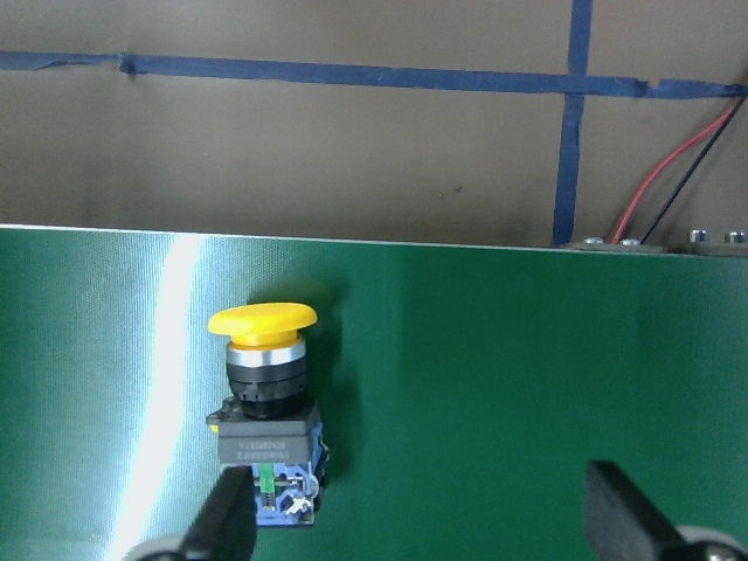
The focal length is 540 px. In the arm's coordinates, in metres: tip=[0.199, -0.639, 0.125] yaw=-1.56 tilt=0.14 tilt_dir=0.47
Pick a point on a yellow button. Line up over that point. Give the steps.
Yellow button: pixel (269, 324)
Spot straight below the gripper: (416, 432)
Offset right in the picture ≈ -0.053 m
Offset up in the picture ≈ 0.046 m
Picture right, in the arm's axes = (cos(yaw), sin(yaw)) = (cos(-1.56), sin(-1.56)) = (0.011, -1.000)
Picture up, in the arm's axes = (-sin(yaw), cos(yaw)) = (1.000, 0.011)
Move = offset right * picture right + offset up * picture up = -0.053 * (0.011, -1.000) + 0.046 * (1.000, 0.011) = (0.045, 0.054) m
Goal = tip + move = (0.199, -0.639) + (0.045, 0.054) = (0.244, -0.585) m
Length of the move = sqrt(0.045^2 + 0.054^2) = 0.070 m
Lined up before moving (within 0.02 m)? 0.070 >= 0.02, so no
